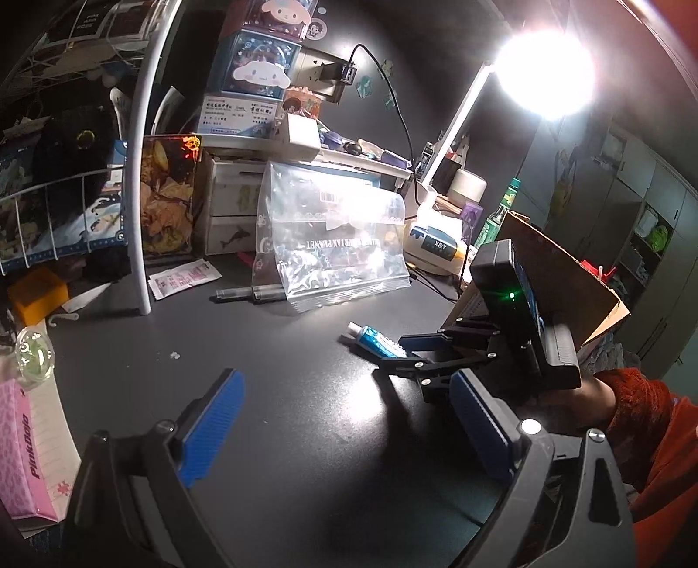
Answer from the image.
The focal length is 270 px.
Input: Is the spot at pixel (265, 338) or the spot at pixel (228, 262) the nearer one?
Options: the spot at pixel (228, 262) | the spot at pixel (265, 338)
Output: the spot at pixel (265, 338)
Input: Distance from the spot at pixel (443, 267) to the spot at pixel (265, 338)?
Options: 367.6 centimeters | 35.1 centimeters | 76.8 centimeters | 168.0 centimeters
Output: 35.1 centimeters
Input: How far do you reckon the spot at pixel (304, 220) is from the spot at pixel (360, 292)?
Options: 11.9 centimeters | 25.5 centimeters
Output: 11.9 centimeters
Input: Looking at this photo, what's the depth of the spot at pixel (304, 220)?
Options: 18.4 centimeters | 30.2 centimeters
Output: 30.2 centimeters
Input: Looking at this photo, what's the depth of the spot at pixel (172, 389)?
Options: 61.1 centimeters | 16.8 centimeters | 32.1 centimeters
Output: 16.8 centimeters
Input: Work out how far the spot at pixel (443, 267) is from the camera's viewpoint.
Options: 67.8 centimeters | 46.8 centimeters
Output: 46.8 centimeters
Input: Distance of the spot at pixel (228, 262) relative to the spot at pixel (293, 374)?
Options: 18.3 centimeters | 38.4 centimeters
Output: 18.3 centimeters
